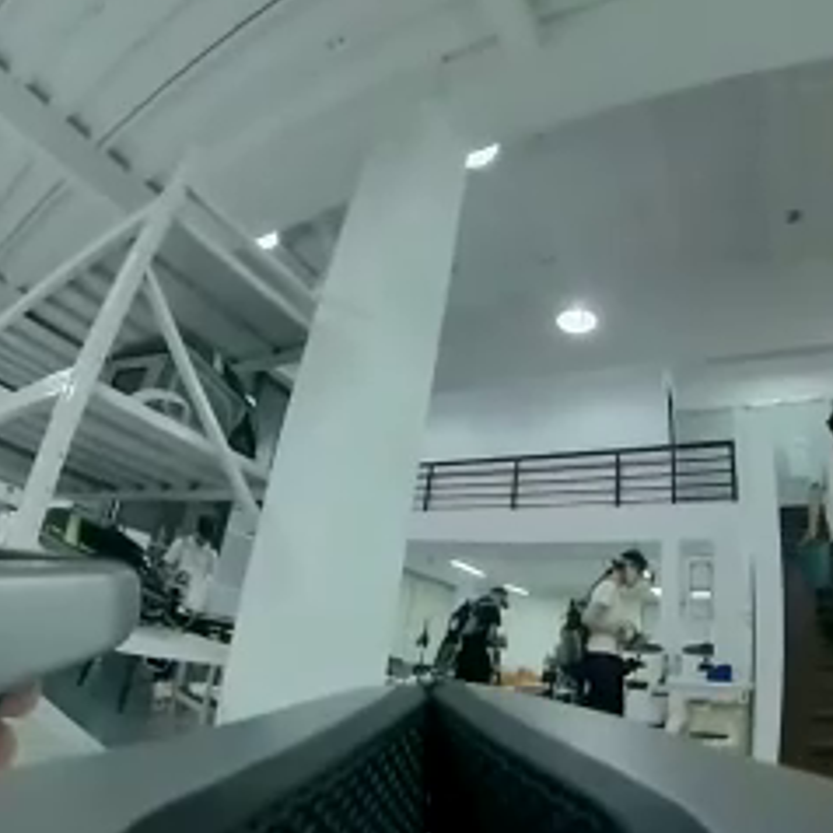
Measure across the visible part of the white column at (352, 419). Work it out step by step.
Actual size ≈ 30.9 cm
Edge pixels: (287, 406), (421, 433)
Apparent size = √((421 − 287)² + (433 − 406)²) = 137 px
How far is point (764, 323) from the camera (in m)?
5.70
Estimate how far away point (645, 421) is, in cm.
657.4
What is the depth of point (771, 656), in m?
2.07
